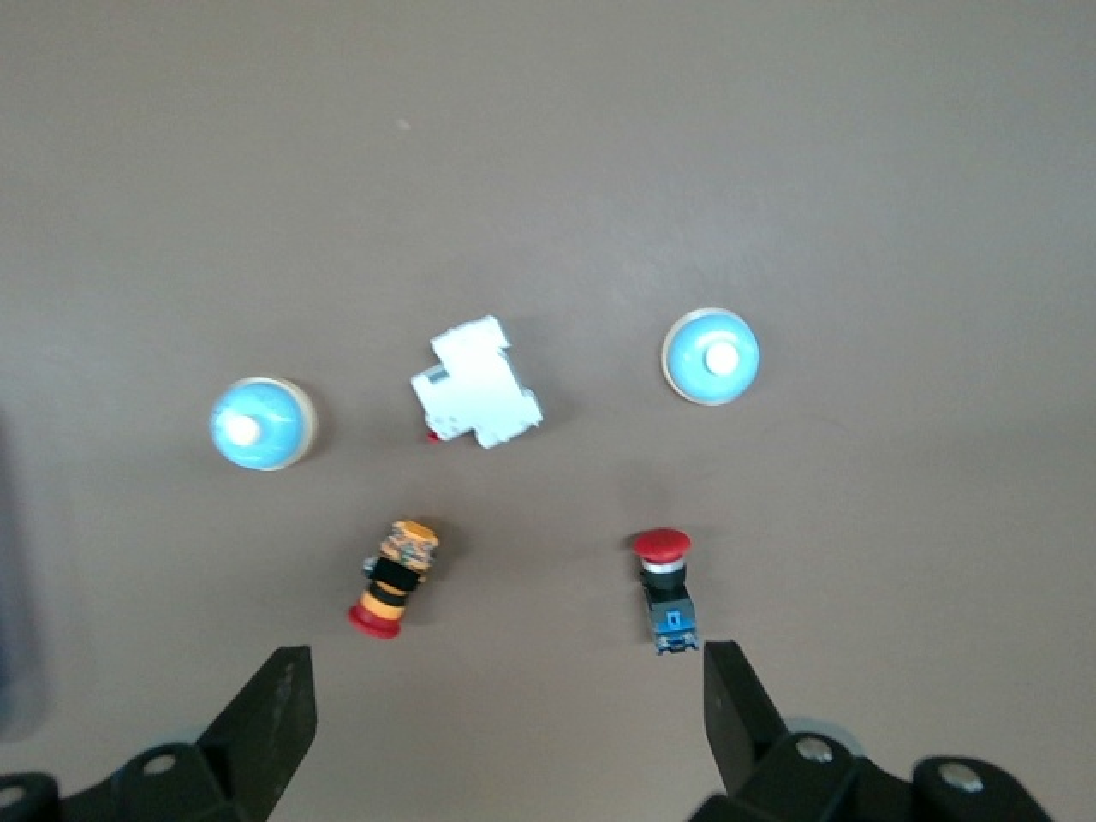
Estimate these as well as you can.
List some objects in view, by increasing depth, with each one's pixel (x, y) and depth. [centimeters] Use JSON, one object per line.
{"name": "blue round knob", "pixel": [709, 357], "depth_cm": 42.3}
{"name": "blue round knob", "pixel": [259, 423], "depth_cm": 42.5}
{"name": "orange black toy", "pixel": [405, 560], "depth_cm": 44.7}

